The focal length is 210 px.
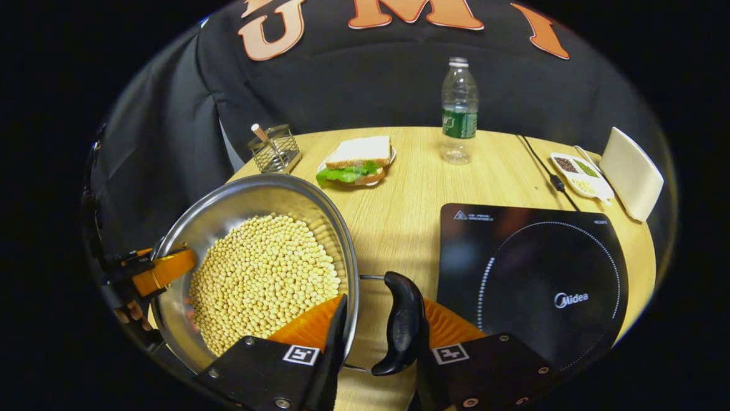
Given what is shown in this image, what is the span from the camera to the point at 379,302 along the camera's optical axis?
179mm

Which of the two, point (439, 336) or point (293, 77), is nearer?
point (439, 336)

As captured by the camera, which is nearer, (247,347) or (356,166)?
(247,347)

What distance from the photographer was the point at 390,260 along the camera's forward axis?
0.212 meters

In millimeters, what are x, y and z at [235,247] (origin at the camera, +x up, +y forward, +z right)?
(-56, 220, -167)

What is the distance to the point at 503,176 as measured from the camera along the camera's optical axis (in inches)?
11.30

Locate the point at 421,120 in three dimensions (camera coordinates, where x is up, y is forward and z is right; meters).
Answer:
(0.300, 0.569, 0.169)

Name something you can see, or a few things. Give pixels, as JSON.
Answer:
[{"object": "wire holder", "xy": [274, 149]}, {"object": "plate", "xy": [393, 156]}, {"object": "condiment dish", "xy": [575, 172]}, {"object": "black induction cooktop", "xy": [535, 275]}, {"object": "white slab", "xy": [631, 172]}, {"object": "water bottle", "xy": [459, 112]}]

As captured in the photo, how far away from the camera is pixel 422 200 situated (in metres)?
0.276

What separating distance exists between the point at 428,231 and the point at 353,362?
0.182 m

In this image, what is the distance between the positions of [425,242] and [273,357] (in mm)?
198

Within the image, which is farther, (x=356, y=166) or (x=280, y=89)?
(x=280, y=89)

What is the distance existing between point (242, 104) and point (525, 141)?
0.936 meters

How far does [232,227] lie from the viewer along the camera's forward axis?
0.239 metres

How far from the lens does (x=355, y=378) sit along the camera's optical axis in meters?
0.115

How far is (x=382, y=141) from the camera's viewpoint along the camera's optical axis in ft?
1.194

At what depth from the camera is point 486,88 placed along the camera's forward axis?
41.2cm

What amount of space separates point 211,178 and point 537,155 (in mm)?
1138
